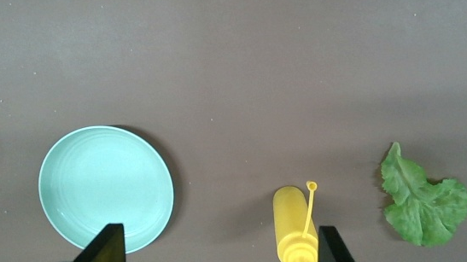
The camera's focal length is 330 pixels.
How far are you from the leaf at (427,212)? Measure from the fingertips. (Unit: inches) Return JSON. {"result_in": 16.7}
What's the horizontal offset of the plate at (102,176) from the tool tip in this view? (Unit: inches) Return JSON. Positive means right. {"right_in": -7.9}
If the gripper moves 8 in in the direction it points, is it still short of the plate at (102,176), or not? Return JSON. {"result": true}
